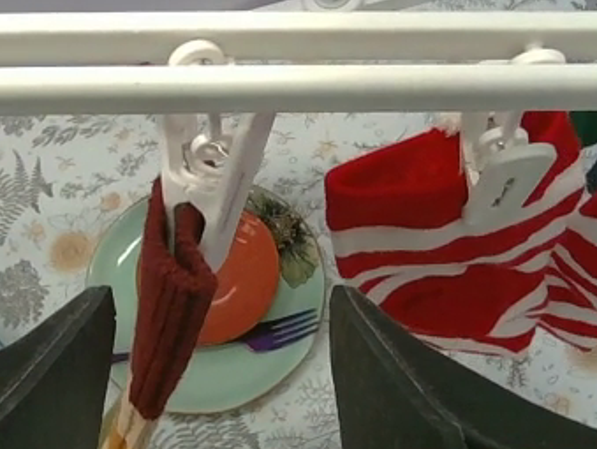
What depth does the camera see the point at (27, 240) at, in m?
It's 0.610 metres away.
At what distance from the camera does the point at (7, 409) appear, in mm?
Depth: 79 millimetres.
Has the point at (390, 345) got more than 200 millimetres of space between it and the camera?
No
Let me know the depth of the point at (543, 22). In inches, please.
About 5.3 inches.
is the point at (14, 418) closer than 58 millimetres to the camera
No
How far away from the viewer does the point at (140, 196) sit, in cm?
61.6 centimetres or so.
